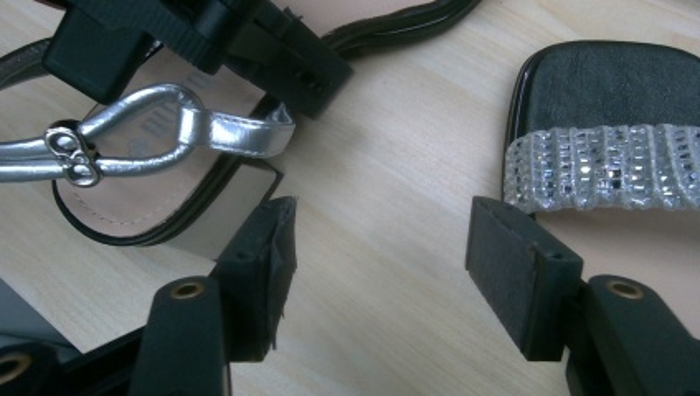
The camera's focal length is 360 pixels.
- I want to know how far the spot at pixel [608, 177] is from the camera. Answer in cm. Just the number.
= 10.6
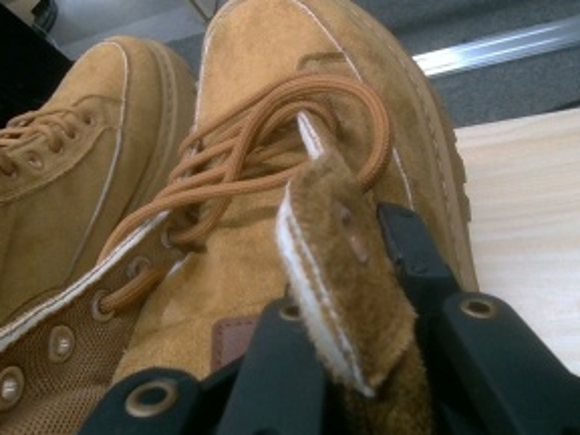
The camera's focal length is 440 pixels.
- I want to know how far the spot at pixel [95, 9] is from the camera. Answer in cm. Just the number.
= 199.4
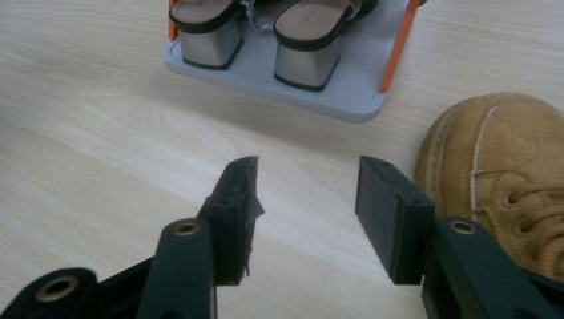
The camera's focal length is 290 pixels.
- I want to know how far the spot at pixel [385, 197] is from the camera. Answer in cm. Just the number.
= 8.3
